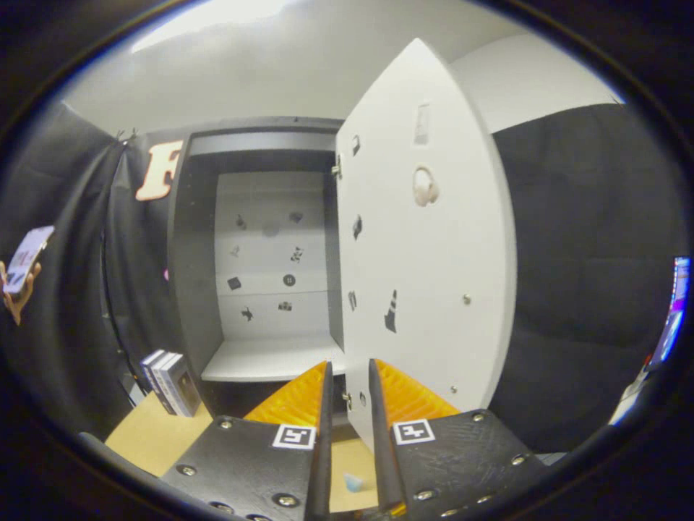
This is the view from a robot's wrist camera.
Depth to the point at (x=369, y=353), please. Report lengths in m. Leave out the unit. 0.349
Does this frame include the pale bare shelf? Yes.
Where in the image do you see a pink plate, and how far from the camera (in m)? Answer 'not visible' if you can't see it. not visible
